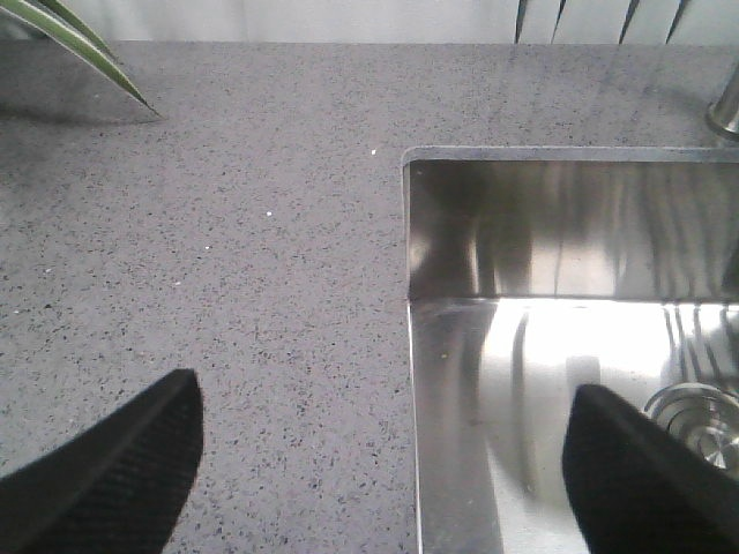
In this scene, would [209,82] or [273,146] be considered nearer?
[273,146]

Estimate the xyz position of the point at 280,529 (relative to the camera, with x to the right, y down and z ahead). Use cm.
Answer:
(-3.8, 13.5, 28.3)

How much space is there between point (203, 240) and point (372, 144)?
166 millimetres

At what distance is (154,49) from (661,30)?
20.23 inches

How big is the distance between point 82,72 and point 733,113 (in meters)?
0.584

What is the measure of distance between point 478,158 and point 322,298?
7.54 inches

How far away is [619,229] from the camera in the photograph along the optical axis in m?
0.478

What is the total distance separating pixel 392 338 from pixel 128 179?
9.79 inches

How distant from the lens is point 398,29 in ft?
1.920

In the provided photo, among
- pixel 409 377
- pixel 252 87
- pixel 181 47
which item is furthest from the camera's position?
pixel 181 47

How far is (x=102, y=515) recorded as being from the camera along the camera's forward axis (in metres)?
0.079

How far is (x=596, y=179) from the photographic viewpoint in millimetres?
467

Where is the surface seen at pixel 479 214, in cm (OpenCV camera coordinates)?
(9.7, -3.3, 45.1)

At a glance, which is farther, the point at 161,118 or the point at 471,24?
the point at 471,24

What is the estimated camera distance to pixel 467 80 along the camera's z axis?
547 millimetres

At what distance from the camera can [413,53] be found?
0.578 m

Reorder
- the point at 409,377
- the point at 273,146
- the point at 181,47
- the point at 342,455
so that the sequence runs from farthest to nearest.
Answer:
the point at 181,47, the point at 273,146, the point at 409,377, the point at 342,455

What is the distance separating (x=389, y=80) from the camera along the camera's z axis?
545mm

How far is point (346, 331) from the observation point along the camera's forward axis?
1.171ft

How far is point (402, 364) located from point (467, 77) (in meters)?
0.325

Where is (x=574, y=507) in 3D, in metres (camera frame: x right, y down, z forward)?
(0.041, 0.047, 0.108)

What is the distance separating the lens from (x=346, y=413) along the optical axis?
321 millimetres
